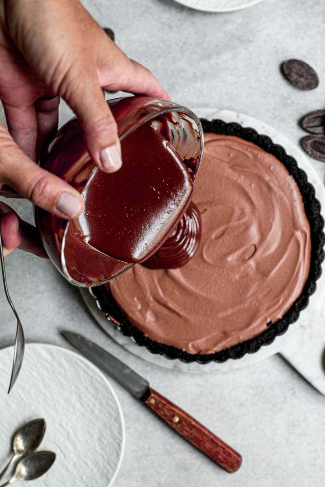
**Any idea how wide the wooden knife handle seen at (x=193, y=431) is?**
That'd be about 19 mm.

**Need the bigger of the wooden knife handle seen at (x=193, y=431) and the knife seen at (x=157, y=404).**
The knife, in real size.

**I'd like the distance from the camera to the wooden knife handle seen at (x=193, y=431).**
668 mm.

